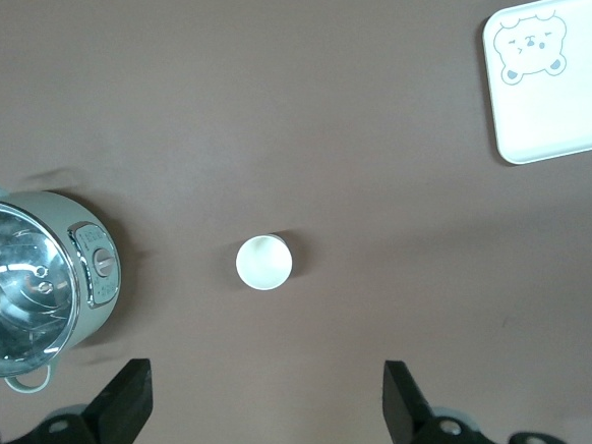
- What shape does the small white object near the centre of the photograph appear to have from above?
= Circular
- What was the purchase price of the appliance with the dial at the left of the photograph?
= The purchase price cannot be determined from the photograph.
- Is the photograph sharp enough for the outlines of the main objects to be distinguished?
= Yes, the outlines of the main objects are clearly distinguishable.
- Estimate how far from the lens the pot located at 24,289 is. (Unit: millimetres) A rough figure will do. Digits only.
= 565
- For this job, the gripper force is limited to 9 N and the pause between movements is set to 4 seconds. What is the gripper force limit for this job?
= 9 N
- Point 104,33 from the pot located at 24,289, distance in millimetres? A rough figure will do. Digits only.
= 398
